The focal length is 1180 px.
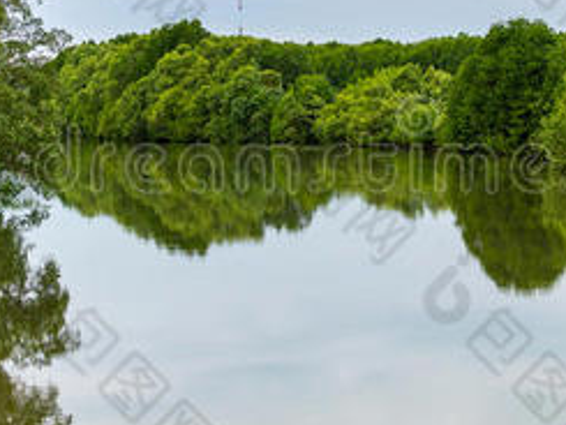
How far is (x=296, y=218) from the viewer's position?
121 feet

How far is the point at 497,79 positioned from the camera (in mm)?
78348

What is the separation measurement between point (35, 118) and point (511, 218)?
14.5 meters

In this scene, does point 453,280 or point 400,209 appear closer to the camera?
point 453,280

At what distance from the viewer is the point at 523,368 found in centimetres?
1548

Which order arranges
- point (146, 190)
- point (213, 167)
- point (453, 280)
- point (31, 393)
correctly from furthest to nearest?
point (213, 167) > point (146, 190) > point (453, 280) > point (31, 393)

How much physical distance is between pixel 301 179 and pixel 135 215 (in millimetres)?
19356

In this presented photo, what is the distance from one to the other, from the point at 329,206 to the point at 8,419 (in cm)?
2835

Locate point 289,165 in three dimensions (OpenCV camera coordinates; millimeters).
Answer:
(431, -2905, 71710)

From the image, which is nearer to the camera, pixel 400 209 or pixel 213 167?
pixel 400 209

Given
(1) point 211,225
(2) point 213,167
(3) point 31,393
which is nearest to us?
(3) point 31,393

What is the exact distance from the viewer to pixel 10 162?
34.4 m

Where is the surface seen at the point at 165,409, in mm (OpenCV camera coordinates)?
(-1349, 2259, 13688)

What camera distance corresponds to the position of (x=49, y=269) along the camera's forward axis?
26113 millimetres

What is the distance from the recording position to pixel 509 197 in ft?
145

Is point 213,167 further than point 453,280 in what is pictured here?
Yes

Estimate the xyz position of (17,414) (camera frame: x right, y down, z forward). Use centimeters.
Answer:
(-296, 225, 1334)

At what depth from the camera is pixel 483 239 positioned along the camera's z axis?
30347 mm

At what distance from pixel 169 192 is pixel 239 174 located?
12.8 m

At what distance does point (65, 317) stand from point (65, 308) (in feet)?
3.14

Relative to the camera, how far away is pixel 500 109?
257 ft

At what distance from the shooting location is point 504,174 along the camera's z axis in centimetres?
5988

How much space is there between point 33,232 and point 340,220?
918cm
